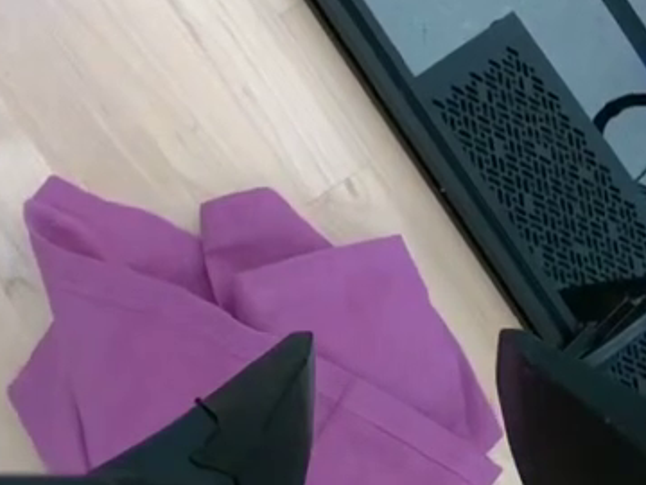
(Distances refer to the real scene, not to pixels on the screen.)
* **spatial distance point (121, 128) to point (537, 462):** 25.8 cm.
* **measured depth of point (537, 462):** 8.5 cm.
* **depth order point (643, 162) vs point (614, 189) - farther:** Point (643, 162).
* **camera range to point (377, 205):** 31.0 cm.
